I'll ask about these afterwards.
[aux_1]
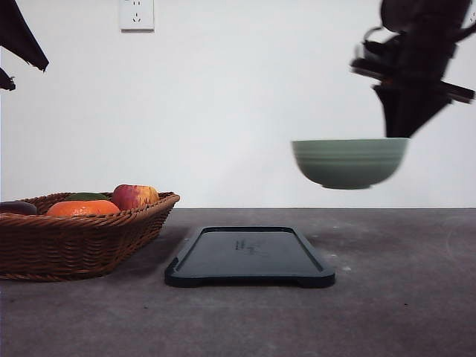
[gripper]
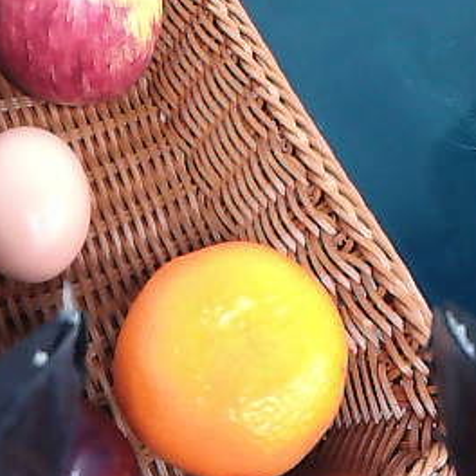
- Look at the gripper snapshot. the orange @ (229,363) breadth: 3 in.
